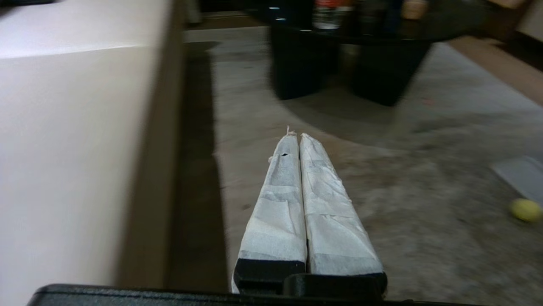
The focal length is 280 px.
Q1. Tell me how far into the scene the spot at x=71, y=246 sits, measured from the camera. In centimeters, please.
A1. 32.4 centimeters

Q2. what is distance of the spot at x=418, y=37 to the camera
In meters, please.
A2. 0.778 meters

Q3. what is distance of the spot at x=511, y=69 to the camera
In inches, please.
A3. 60.1 inches

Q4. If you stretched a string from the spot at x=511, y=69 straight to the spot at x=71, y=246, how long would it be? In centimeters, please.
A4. 208.1 centimeters

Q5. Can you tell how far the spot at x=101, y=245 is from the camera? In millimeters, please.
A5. 331 millimeters

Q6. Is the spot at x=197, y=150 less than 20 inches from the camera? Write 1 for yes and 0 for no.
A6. 0

